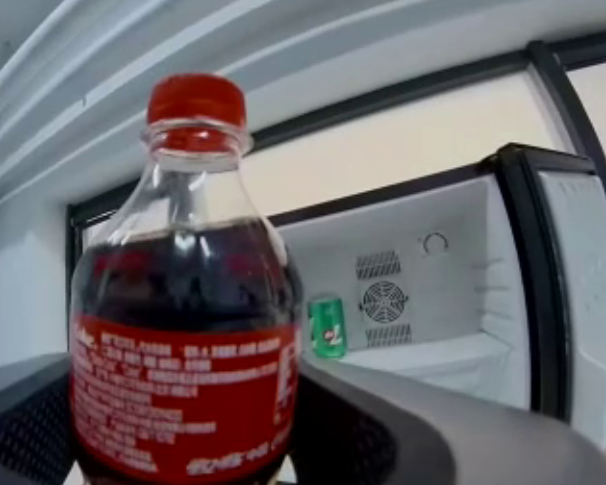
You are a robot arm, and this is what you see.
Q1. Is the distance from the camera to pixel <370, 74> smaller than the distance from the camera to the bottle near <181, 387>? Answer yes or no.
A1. no

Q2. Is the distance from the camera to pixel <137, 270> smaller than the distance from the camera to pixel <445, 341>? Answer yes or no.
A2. yes

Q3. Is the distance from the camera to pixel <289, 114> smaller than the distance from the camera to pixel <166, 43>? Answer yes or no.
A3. no

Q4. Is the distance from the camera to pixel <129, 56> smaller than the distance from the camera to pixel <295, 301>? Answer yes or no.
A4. no

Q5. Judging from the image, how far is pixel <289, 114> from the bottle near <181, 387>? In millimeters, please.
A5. roughly 1247 mm

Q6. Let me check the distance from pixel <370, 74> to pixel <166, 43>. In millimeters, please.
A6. roughly 772 mm

